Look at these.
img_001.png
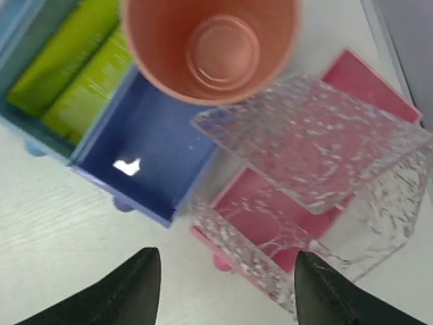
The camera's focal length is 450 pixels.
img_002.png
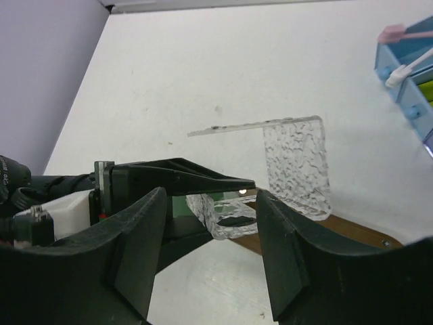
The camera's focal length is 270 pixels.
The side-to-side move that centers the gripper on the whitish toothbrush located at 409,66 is 27 cm to the right.
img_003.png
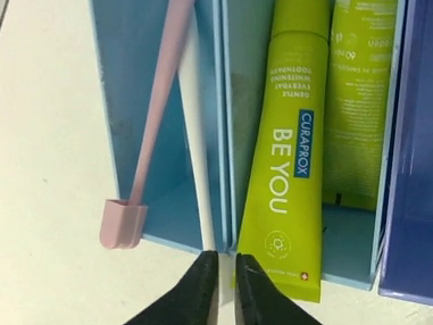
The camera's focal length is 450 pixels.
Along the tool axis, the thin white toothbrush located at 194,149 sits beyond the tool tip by 10 cm.
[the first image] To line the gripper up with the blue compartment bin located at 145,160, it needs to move 7 cm to the left.
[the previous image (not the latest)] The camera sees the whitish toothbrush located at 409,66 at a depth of 36 cm.
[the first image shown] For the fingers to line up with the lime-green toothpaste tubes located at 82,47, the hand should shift 11 cm to the left.
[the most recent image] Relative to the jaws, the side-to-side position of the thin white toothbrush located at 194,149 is 2 cm to the left.
